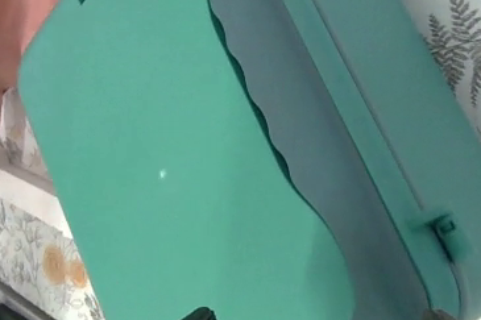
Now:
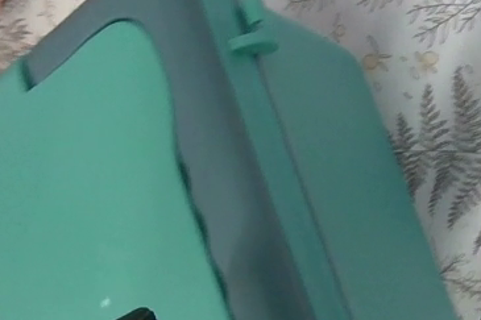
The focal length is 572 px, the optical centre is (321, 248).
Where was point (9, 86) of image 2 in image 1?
[69, 2]
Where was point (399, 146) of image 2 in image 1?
[435, 46]
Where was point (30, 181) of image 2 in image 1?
[91, 83]
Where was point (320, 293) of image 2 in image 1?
[355, 116]
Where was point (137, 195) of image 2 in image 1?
[181, 62]
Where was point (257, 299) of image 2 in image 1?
[295, 123]
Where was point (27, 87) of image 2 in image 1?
out of view
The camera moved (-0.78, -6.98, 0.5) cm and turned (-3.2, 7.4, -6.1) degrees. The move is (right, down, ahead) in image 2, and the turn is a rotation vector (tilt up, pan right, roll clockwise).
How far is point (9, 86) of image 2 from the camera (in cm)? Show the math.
Same point in image 1: (69, 2)
Lens distortion: small
Without the rotation = (69, 2) rotated by (3.2, -7.4, 6.1) degrees = (-1, -87)
Shift in y = -87 - 86 = -173 px
Pixels from centre = -87 - 248 = -335 px
Depth = (focal length · move down - pixels from centre · move ahead) / shift = (572 · (-6.98) - (-335) · 0.5) / (-173) = (-3992.56 - (-167.5)) / (-173) = -3825.06 / (-173) = 22.1 cm
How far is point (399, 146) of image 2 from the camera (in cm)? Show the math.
Same point in image 1: (435, 46)
Lens distortion: small
Without the rotation = (435, 46) rotated by (3.2, -7.4, 6.1) degrees = (384, 23)
Shift in y = 23 - 146 = -123 px
Pixels from centre = 23 - 248 = -225 px
Depth = (focal length · move down - pixels from centre · move ahead) / shift = (572 · (-6.98) - (-225) · 0.5) / (-123) = (-3992.56 - (-112.5)) / (-123) = -3880.06 / (-123) = 31.5 cm
